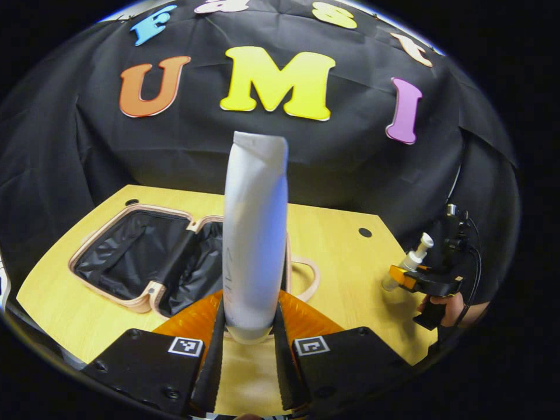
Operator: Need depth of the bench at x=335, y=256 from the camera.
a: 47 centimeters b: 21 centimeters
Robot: a
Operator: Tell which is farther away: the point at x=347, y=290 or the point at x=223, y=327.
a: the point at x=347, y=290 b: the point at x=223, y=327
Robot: a
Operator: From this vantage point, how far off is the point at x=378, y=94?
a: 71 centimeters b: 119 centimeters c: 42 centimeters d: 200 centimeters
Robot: c
